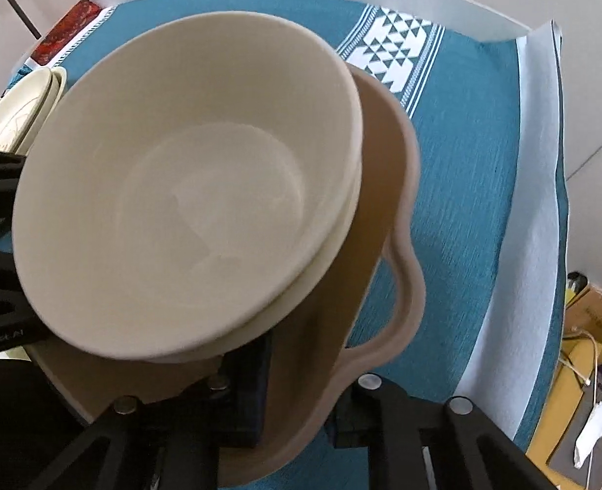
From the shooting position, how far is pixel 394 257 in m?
0.080

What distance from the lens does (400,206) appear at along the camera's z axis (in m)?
0.080

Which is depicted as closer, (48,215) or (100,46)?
(48,215)

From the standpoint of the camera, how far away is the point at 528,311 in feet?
0.315

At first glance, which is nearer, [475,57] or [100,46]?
[475,57]

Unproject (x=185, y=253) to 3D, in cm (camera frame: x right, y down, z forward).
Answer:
(-4.1, 0.3, 10.2)

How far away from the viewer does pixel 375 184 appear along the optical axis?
90mm

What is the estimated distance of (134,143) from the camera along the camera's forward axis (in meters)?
0.106

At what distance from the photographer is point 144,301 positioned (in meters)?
0.093

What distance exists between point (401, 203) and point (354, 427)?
0.061m

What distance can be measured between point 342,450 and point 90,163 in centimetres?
16.7

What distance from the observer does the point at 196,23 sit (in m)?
0.078

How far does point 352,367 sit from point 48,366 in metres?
0.110

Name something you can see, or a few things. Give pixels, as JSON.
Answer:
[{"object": "brown paper bag", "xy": [593, 309]}, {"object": "yellow cabinet", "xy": [566, 385]}, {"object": "white-and-teal triangle band", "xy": [387, 43]}]

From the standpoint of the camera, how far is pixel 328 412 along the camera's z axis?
2.75 inches

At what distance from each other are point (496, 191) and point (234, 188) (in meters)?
0.145

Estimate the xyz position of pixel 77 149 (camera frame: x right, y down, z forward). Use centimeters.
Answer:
(-8.6, -3.7, 8.9)

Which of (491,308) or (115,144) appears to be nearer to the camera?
(115,144)
